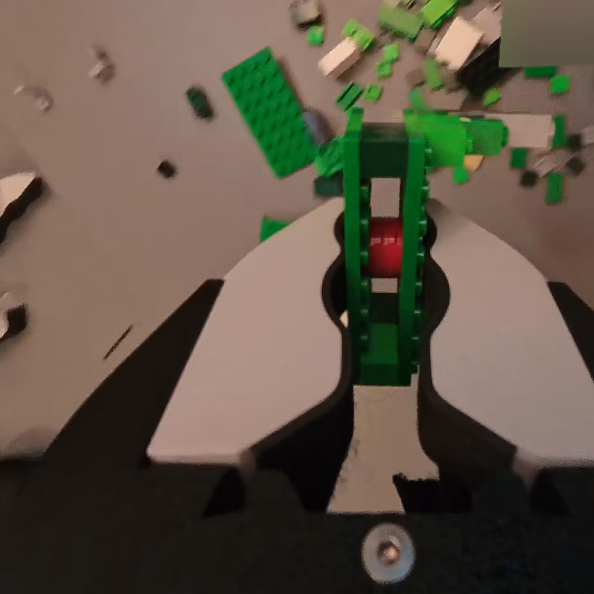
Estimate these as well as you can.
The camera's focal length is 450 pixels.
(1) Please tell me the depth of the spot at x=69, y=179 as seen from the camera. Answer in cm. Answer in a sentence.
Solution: That's 31.9 centimeters.
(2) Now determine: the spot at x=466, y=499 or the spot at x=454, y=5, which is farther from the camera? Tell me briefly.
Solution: the spot at x=466, y=499
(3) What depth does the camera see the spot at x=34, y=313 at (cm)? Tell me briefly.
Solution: 40.0 centimeters, roughly.
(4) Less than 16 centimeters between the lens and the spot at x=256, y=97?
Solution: No
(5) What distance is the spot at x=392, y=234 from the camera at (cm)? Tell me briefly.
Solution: Roughly 10.2 centimeters.
